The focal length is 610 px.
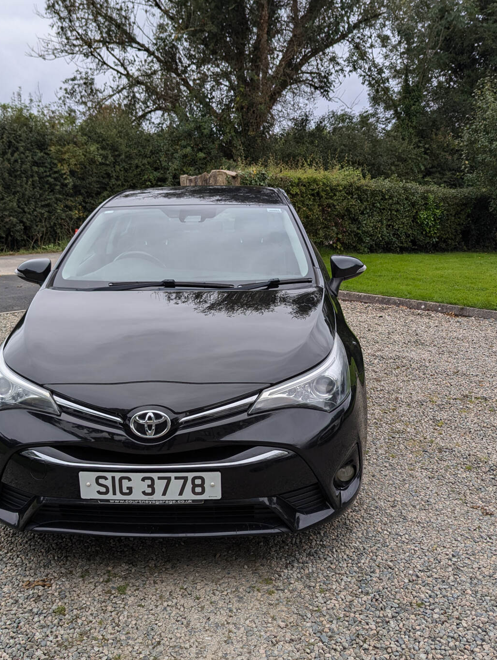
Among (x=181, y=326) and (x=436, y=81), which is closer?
(x=181, y=326)

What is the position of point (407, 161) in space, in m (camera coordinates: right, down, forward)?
(6.22, -6.61, 24.77)

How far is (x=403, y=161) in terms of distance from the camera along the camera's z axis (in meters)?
24.8

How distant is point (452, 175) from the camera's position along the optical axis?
26.0 m

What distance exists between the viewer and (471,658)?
1969 mm

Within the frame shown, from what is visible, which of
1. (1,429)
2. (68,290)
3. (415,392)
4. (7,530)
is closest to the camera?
(1,429)

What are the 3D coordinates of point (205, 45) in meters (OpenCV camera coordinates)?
(-1.41, -9.12, 20.10)

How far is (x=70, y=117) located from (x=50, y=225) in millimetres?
3797

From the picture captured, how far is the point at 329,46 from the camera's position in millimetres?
21720

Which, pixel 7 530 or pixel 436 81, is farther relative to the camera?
pixel 436 81

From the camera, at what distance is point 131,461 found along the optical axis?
6.97 ft

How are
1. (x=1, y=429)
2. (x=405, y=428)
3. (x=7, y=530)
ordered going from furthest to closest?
(x=405, y=428) → (x=7, y=530) → (x=1, y=429)

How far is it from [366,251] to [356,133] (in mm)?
10245

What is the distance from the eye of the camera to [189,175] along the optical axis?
18.1m

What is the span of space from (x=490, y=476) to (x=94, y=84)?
20.8 metres

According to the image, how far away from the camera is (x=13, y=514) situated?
7.39 ft

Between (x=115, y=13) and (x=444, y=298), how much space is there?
16414mm

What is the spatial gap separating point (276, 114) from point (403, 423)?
19.7 metres

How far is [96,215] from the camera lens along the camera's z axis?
396cm

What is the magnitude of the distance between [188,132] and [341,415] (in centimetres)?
1779

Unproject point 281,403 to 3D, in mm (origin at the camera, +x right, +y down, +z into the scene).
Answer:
(123, 276, 2263)

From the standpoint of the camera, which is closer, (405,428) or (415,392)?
(405,428)

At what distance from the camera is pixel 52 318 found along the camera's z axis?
2.79m
